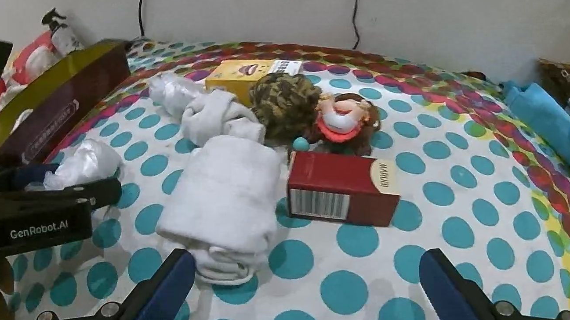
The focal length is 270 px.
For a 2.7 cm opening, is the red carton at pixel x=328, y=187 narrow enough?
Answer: No.
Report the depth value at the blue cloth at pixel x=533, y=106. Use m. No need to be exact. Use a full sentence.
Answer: The camera sees the blue cloth at pixel x=533, y=106 at a depth of 0.24 m.
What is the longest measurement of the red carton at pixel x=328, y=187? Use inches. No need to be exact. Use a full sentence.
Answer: Measured along its longest side, the red carton at pixel x=328, y=187 is about 2 in.
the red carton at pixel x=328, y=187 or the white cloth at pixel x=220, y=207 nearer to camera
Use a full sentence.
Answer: The red carton at pixel x=328, y=187 and the white cloth at pixel x=220, y=207 differ in depth, and the closer of them is the white cloth.
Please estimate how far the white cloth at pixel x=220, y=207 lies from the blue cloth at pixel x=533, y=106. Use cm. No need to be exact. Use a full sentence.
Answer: The distance from the white cloth at pixel x=220, y=207 to the blue cloth at pixel x=533, y=106 is 35 cm.
